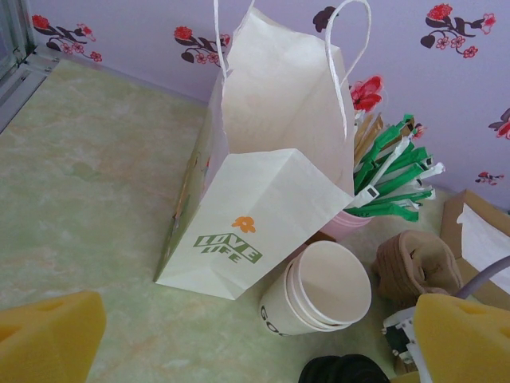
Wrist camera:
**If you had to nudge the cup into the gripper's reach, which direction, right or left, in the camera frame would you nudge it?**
Left

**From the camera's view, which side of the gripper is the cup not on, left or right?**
Left

